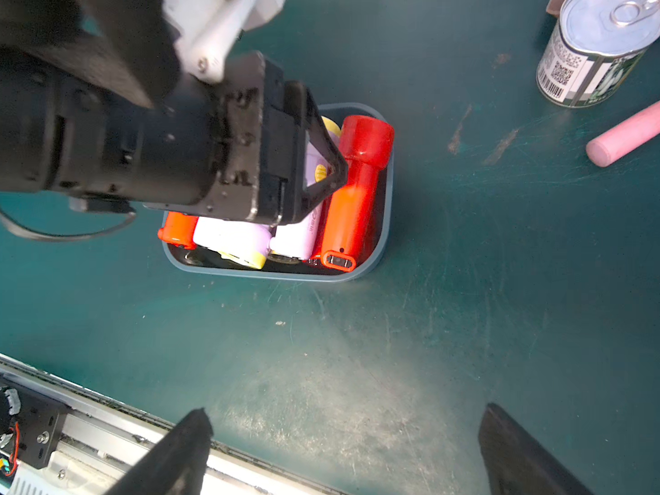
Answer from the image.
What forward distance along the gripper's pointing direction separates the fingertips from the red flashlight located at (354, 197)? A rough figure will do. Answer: 8 in
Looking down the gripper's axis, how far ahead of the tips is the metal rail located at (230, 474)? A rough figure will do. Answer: 5 in
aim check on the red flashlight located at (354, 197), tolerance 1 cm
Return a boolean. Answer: False
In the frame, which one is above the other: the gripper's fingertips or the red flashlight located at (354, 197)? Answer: The red flashlight located at (354, 197)
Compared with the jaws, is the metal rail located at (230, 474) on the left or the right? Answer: Left
